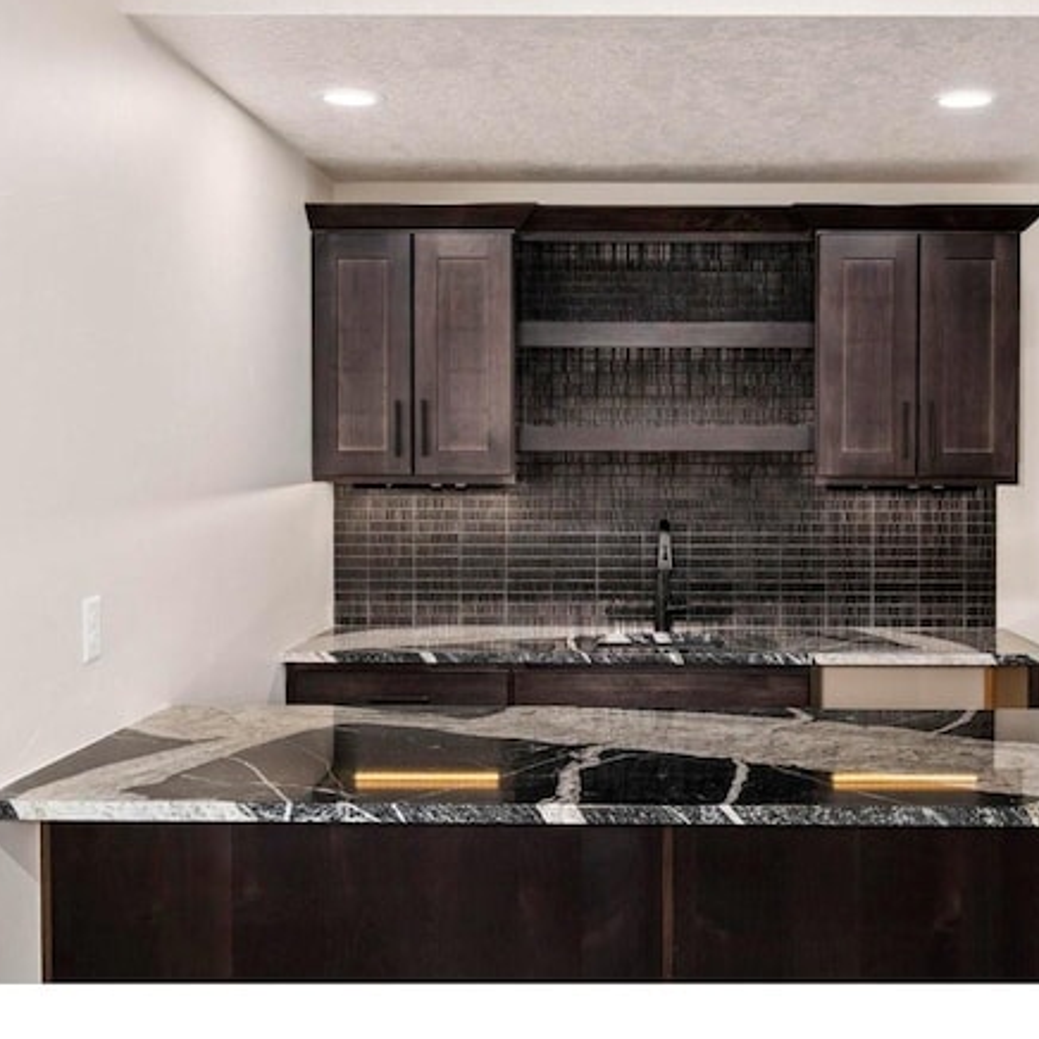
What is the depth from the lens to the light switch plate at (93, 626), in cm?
247.7
